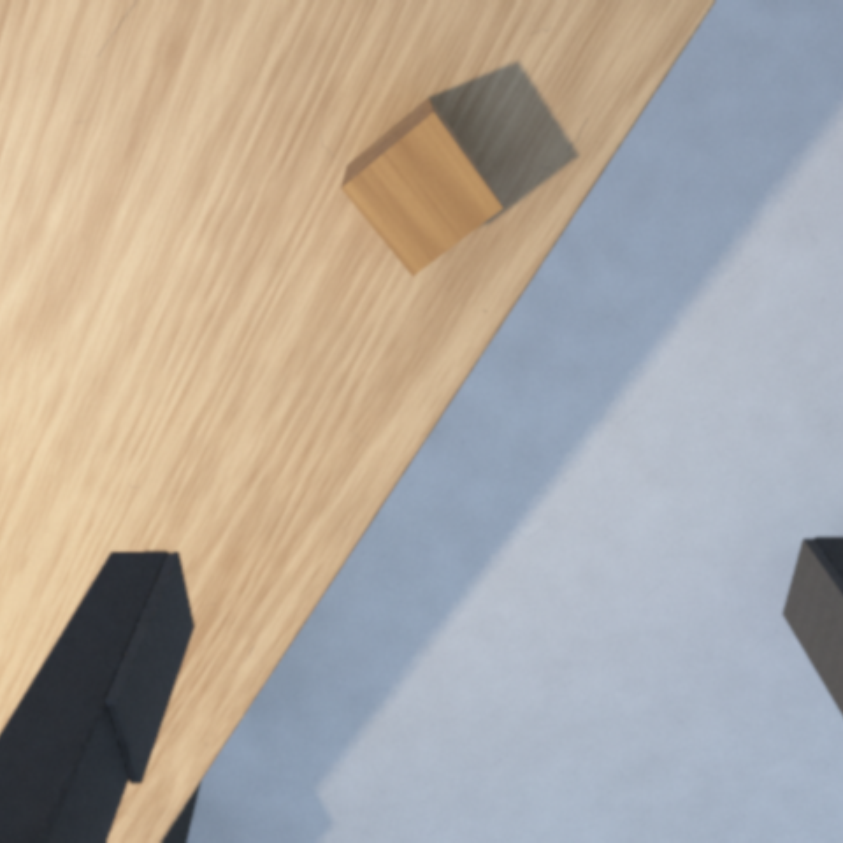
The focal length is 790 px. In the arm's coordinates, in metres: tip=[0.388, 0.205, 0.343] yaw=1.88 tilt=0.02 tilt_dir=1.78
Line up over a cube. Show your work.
Cube: at (420, 188)
Spot straight below the gripper: (423, 189)
Gap right in the image ≈ -0.001 m
Gap up in the image ≈ 0.000 m
Image right, in the arm's axes = (cos(yaw), sin(yaw)) = (cos(1.88), sin(1.88)) = (-0.304, 0.953)
Image up, in the arm's axes = (-sin(yaw), cos(yaw)) = (-0.953, -0.304)
Move = gap right × image right + gap up × image up = -0.001 × (-0.304, 0.953) + 0.000 × (-0.953, -0.304) = (0.000, -0.001) m
New position = tip + move = (0.388, 0.205) + (0.000, -0.001) = (0.388, 0.204) m
Distance to move = √(0.000² + (-0.001)²) = 0.001 m
Lined up before the move (within 0.02 m)? 0.001 < 0.02, so yes
